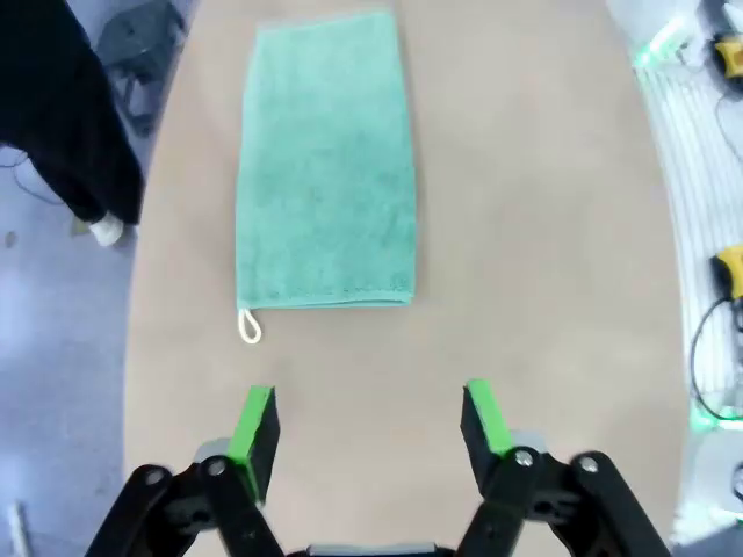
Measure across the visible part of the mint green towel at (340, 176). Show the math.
True size ≈ 17.8 cm
Edge pixels: (238, 176), (413, 176)
Size in pixels = 413 - 238 = 175 px
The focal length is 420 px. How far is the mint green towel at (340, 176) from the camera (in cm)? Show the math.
Depth = focal length × true size / size in pixels = 420 × 17.8 / 175 = 42.7 cm
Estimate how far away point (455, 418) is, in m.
0.36
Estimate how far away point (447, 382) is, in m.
0.37
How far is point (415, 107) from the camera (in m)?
0.43
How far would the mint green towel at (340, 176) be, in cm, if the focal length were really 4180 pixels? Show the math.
Depth = focal length × true size / size in pixels = 4180 × 17.8 / 175 = 425.2 cm
